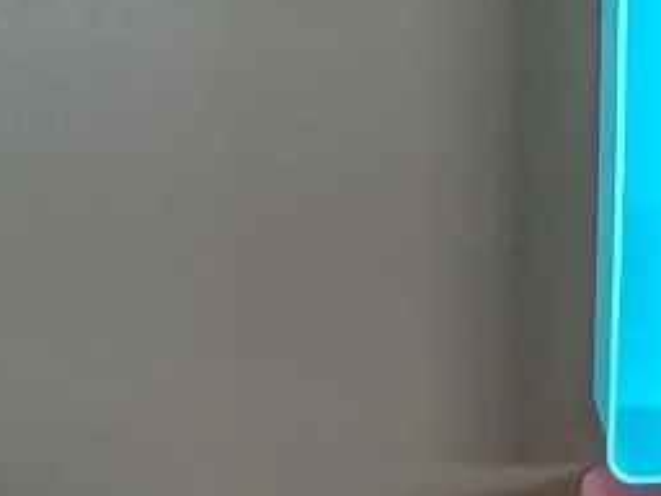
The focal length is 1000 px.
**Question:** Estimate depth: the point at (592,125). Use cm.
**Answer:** 52.1 cm.

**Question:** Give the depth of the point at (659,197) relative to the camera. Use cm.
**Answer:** 52.2 cm.

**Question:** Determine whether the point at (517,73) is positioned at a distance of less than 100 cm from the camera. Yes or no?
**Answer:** Yes.

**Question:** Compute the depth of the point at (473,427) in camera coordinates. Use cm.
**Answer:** 54.6 cm.

